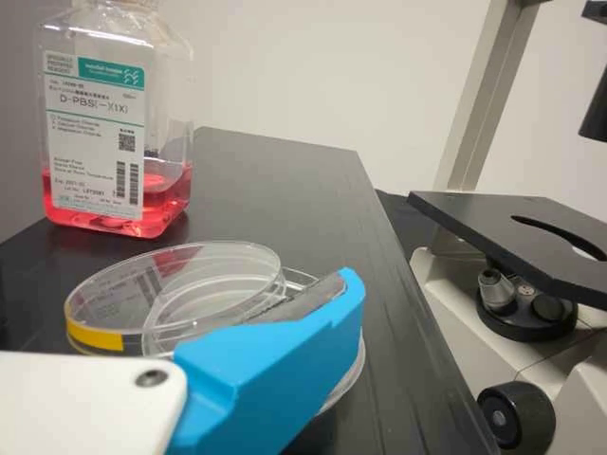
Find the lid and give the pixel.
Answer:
(180, 284)

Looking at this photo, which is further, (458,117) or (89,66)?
(458,117)

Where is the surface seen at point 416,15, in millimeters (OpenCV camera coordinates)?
(260, -489, 964)

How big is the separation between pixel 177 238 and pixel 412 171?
92.8cm

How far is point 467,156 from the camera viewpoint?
0.446 m

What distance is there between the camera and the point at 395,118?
105.6 cm

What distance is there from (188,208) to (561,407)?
309mm

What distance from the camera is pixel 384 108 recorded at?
1044mm

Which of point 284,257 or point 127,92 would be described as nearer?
point 127,92

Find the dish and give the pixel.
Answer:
(351,376)

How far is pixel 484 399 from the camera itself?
309mm

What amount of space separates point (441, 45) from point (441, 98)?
12.2 centimetres

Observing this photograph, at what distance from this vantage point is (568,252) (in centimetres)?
30.7

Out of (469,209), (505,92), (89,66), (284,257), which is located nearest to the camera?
(89,66)

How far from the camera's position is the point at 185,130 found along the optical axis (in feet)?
0.959

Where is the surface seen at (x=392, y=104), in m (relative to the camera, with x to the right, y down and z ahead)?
(0.220, -0.308, 1.041)

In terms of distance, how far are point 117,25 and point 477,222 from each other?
290 millimetres

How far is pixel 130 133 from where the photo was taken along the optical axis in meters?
0.244

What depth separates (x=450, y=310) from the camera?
1.279 feet
